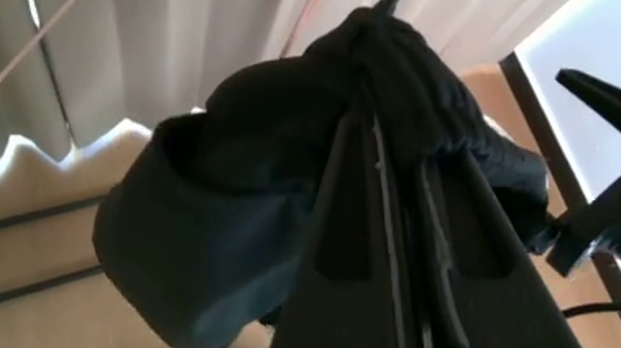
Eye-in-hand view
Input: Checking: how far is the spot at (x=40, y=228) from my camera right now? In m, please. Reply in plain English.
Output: Looks like 1.28 m.
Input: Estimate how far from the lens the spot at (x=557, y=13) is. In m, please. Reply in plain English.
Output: Approximately 1.58 m.
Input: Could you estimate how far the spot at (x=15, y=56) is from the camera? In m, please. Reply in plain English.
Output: The spot at (x=15, y=56) sits about 0.95 m away.
